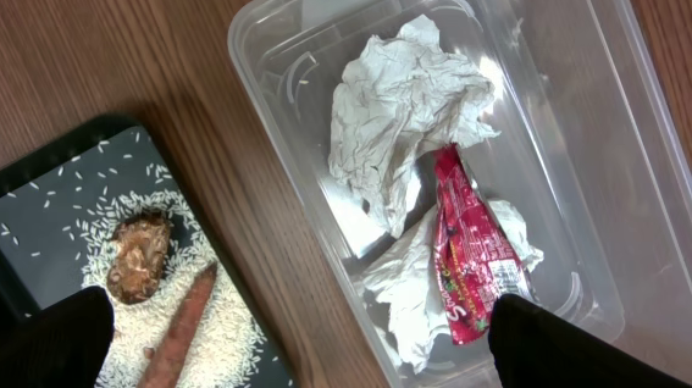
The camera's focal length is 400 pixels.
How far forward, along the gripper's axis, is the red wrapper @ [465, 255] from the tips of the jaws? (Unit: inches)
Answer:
5.8
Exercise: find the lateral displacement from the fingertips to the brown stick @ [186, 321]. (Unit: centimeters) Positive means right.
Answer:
-8.5
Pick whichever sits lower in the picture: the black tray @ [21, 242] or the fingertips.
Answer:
the fingertips
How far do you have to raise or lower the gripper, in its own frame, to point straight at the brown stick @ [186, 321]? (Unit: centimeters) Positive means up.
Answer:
-15.5
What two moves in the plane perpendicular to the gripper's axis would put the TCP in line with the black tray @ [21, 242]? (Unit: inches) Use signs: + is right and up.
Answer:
-8.4, -4.3
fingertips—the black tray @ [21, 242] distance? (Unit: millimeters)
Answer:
296
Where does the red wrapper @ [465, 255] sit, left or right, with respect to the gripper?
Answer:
right
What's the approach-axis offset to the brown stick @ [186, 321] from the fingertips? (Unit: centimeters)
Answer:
14.0
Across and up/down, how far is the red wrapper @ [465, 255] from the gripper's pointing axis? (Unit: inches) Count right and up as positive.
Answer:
4.4, -4.0
